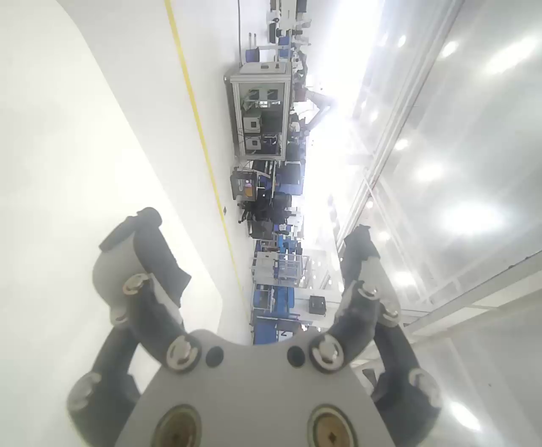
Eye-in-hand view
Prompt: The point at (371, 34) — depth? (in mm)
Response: Around 5028 millimetres.

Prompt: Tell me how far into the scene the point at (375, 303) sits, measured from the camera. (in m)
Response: Roughly 0.077 metres.

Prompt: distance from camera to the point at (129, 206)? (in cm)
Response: About 32.2 centimetres from the camera.

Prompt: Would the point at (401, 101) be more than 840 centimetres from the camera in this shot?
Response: No

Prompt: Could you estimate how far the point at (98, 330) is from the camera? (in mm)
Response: 281 millimetres, roughly.

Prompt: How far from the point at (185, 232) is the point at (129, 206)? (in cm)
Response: 20.5 centimetres or so.

